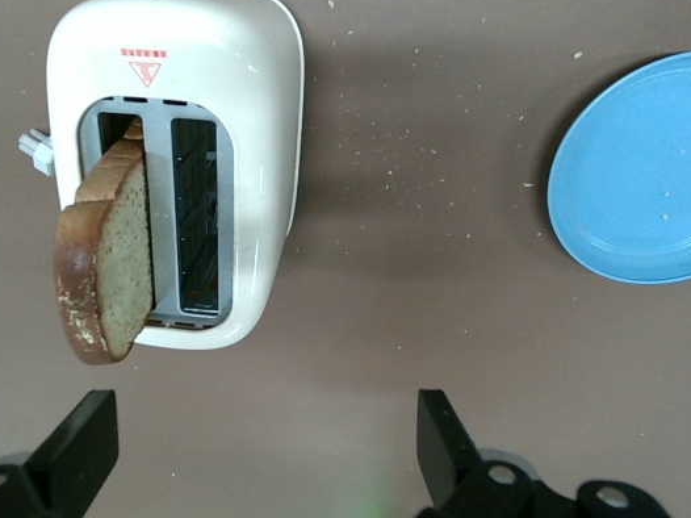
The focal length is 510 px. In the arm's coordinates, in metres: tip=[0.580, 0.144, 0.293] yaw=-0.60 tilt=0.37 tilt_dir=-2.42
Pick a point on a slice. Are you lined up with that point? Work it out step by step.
Slice: at (111, 254)
Going straight down, the gripper lands at: (321, 128)
Gap right in the image ≈ -0.091 m
Gap up in the image ≈ 0.000 m
Image right, in the arm's axes = (cos(yaw), sin(yaw)) = (cos(-0.60), sin(-0.60)) = (0.825, -0.565)
Image up, in the arm's axes = (-sin(yaw), cos(yaw)) = (0.565, 0.825)
Move = gap right * image right + gap up * image up = -0.091 * (0.825, -0.565) + 0.000 * (0.565, 0.825) = (-0.075, 0.051) m
Target = tip + move = (0.580, 0.144) + (-0.075, 0.051) = (0.505, 0.195) m
Length of the move = sqrt((-0.075)^2 + 0.051^2) = 0.091 m
Lined up (within 0.02 m)? 0.091 >= 0.02, so no
